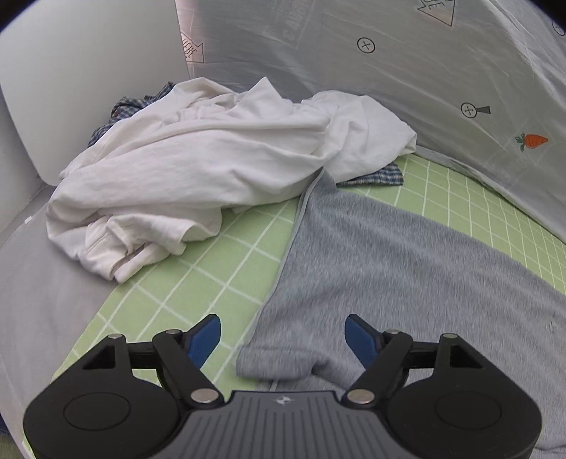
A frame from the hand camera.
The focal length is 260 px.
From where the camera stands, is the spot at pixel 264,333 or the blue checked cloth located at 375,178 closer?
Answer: the spot at pixel 264,333
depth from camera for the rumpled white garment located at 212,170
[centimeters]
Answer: 21.9 centimetres
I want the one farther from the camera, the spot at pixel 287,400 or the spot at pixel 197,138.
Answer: the spot at pixel 197,138
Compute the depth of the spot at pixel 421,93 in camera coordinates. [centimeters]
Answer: 31.7 centimetres
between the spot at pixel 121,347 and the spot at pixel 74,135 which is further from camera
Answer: the spot at pixel 74,135
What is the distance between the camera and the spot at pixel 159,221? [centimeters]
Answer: 21.2 centimetres
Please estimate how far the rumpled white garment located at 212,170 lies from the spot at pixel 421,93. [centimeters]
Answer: 35.3 centimetres
